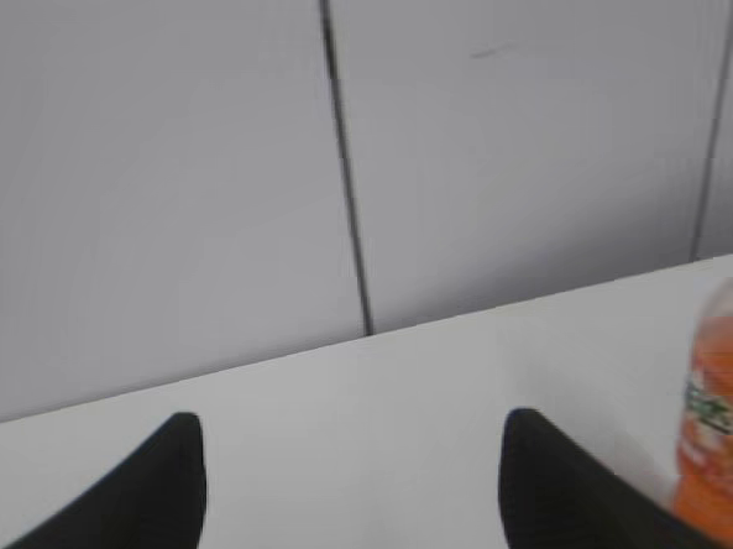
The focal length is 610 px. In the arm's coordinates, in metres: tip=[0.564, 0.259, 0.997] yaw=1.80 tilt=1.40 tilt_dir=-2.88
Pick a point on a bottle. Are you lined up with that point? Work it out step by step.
Bottle: at (707, 427)
Where the gripper would land if lowered vertically: below the image
Gap right in the image: about 0.125 m
Gap up in the image: about 0.087 m
Image right, in the arm's axes = (cos(yaw), sin(yaw)) = (cos(1.80), sin(1.80)) = (-0.227, 0.974)
Image up, in the arm's axes = (-sin(yaw), cos(yaw)) = (-0.974, -0.227)
Move = gap right * image right + gap up * image up = 0.125 * (-0.227, 0.974) + 0.087 * (-0.974, -0.227) = (-0.113, 0.102) m
Target = tip + move = (0.564, 0.259) + (-0.113, 0.102) = (0.451, 0.361) m
Distance to move = sqrt((-0.113)^2 + 0.102^2) = 0.152 m
Lined up (within 0.02 m)? 0.152 >= 0.02, so no
